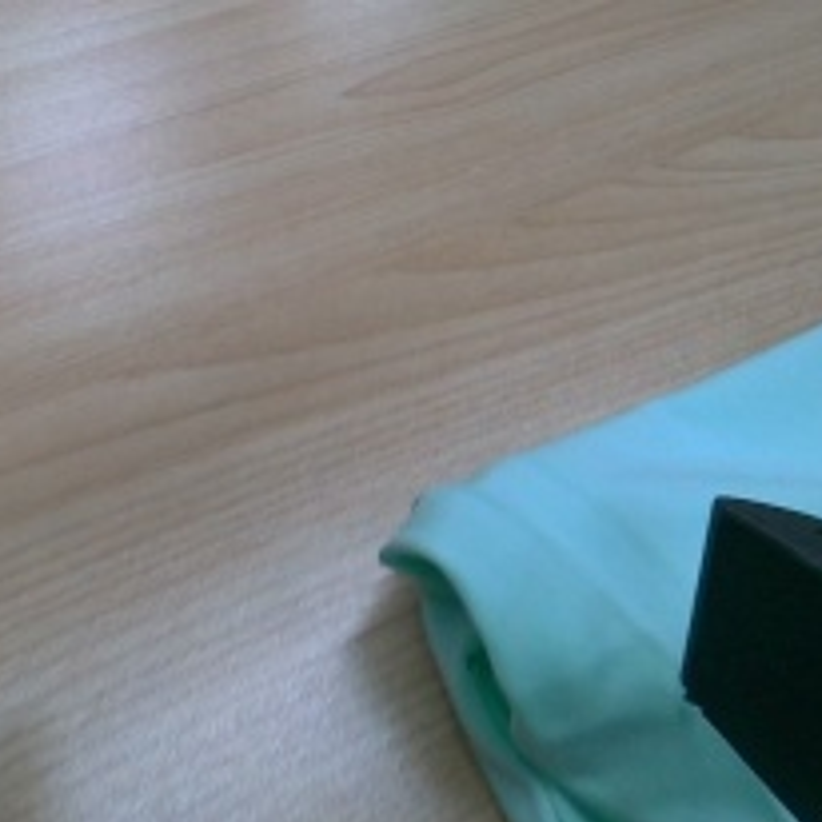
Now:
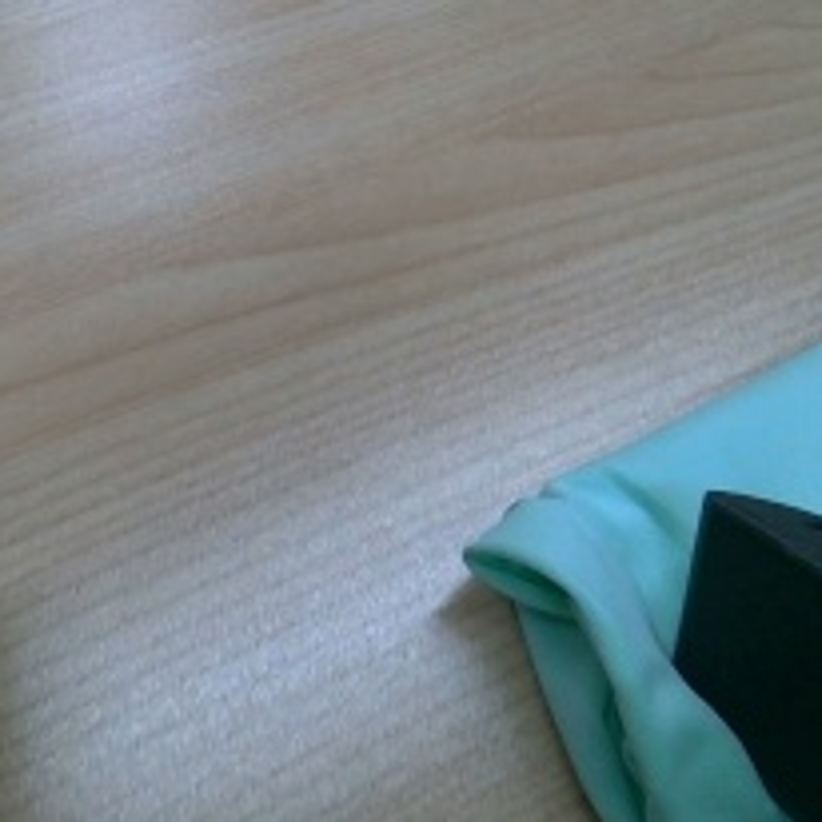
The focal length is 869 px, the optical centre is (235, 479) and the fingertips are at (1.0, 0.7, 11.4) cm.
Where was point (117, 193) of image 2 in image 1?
[71, 312]
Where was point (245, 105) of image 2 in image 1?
[181, 239]
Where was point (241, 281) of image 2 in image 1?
[175, 389]
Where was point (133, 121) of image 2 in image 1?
[86, 250]
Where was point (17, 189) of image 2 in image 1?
out of view
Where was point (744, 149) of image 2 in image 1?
[592, 284]
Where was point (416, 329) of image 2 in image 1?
[322, 431]
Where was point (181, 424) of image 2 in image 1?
[123, 511]
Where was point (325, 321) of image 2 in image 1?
[245, 424]
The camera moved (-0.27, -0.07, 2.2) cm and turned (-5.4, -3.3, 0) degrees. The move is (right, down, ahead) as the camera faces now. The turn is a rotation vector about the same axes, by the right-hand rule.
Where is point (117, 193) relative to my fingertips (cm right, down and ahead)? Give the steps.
In image 1: (71, 312)
Lens distortion: small
With the camera's turn undone = (71, 312) rotated by (5.4, 3.3, 0) degrees = (119, 227)
Parallax in y = 227 - 193 = 34 px
Pixels from centre = 227 - 479 = -252 px
Depth = (focal length * move down - pixels from centre * move ahead) / parallax = (869 * (-0.07) - (-252) * 2.2) / 34 = (-60.83 - (-554.4)) / 34 = 493.57 / 34 = 14.5 cm
Right of the camera = (x - centre x) * depth / focal length = (117 - 235) * 14.5 / 869 = -2.0 cm
Down from the camera = (y - centre y) * depth / focal length = (193 - 479) * 14.5 / 869 = -4.8 cm
Offset = (right, down, depth) - fingertips = (-2.0, -4.8, 14.5) - (1.0, 0.7, 11.4) = (-3.0, -5.5, 3.1) cm
Would closing now pinch that exact spot? no
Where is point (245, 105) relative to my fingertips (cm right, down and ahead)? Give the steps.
In image 1: (181, 239)
Lens distortion: small
With the camera's turn undone = (181, 239) rotated by (5.4, 3.3, 0) degrees = (230, 149)
Parallax in y = 149 - 105 = 44 px
Pixels from centre = 149 - 479 = -330 px
Depth = (focal length * move down - pixels from centre * move ahead) / parallax = (869 * (-0.07) - (-330) * 2.2) / 44 = (-60.83 - (-726)) / 44 = 665.17 / 44 = 15.1 cm
Right of the camera = (x - centre x) * depth / focal length = (245 - 235) * 15.1 / 869 = 0.2 cm
Down from the camera = (y - centre y) * depth / focal length = (105 - 479) * 15.1 / 869 = -6.5 cm
Offset = (right, down, depth) - fingertips = (0.2, -6.5, 15.1) - (1.0, 0.7, 11.4) = (-0.8, -7.2, 3.7) cm
Would closing now pinch that exact spot? no
